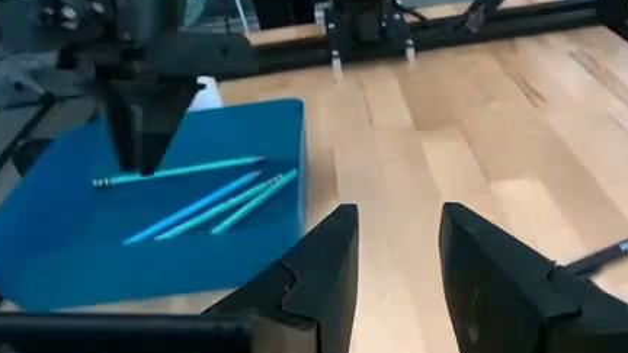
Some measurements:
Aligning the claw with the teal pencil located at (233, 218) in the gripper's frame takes 12 cm left and 16 cm down.
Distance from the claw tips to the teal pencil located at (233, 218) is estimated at 35 cm.
